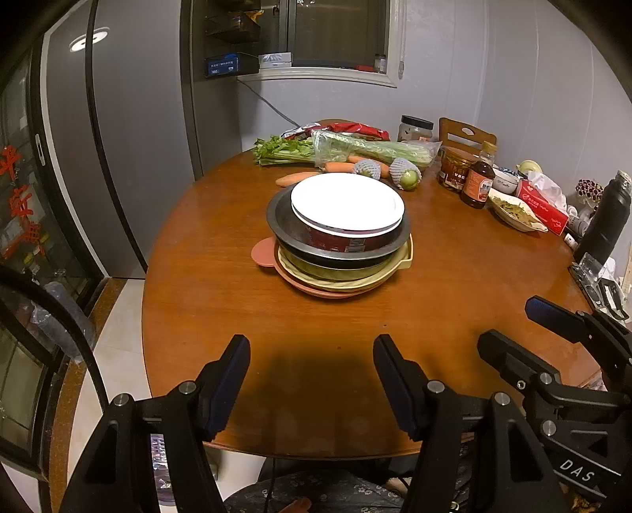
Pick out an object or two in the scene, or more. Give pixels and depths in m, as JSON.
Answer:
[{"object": "round wooden table", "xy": [454, 284], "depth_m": 0.268}, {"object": "white plate", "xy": [348, 201], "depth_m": 0.218}]

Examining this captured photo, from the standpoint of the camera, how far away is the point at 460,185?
46.3 cm

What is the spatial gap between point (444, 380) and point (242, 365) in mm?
179

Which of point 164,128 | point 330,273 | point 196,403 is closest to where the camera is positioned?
point 196,403

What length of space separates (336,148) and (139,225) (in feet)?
3.364

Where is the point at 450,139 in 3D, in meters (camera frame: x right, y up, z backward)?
(0.799, 0.798, -1.086)

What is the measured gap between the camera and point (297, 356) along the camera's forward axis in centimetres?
20.0

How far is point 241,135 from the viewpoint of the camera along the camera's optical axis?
1.262 m

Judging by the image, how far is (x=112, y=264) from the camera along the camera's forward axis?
44.84 inches

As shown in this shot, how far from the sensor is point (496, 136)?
96.8 cm

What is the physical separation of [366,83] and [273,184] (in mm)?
1179

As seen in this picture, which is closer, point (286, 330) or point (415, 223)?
point (286, 330)

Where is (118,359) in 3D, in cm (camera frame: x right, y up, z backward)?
(-94.9, -40.7, -84.1)

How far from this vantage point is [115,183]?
2.513 feet

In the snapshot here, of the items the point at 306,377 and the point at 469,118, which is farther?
the point at 469,118

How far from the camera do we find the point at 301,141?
18.60 inches

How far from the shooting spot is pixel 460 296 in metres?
0.254

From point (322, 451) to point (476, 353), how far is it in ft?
0.581
